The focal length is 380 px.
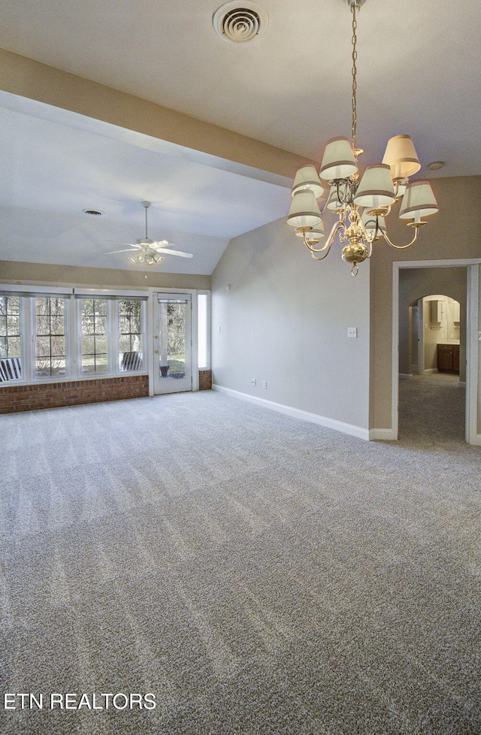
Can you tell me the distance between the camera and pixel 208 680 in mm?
1479

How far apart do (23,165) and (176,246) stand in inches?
125

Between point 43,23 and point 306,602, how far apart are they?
3.26 meters

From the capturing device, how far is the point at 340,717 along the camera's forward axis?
1341mm

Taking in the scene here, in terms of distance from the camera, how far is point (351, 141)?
3271 millimetres

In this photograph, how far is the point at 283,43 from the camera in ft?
6.99

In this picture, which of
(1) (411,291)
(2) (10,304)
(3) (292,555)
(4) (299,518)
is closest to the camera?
(3) (292,555)

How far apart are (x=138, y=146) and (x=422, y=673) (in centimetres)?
372

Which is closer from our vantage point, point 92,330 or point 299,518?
point 299,518

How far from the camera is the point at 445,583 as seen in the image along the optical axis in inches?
80.0

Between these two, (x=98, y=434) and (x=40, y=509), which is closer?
(x=40, y=509)

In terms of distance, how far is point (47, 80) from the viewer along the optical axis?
233 cm

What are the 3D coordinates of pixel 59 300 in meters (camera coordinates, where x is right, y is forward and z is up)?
(-3.06, 6.47, 1.13)

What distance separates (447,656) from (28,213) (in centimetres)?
606

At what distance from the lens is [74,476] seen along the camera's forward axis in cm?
354

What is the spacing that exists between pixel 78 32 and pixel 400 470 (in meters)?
3.97

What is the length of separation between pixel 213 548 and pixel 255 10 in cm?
296

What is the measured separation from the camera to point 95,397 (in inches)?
268

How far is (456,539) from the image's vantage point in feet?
8.00

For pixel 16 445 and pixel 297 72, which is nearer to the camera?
pixel 297 72

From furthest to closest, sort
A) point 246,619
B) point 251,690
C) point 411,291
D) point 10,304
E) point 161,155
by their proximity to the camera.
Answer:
point 411,291
point 10,304
point 161,155
point 246,619
point 251,690

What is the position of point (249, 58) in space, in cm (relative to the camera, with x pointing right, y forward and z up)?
(6, 224, 181)

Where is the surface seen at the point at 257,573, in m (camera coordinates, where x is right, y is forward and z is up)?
(0.09, 2.13, -1.15)
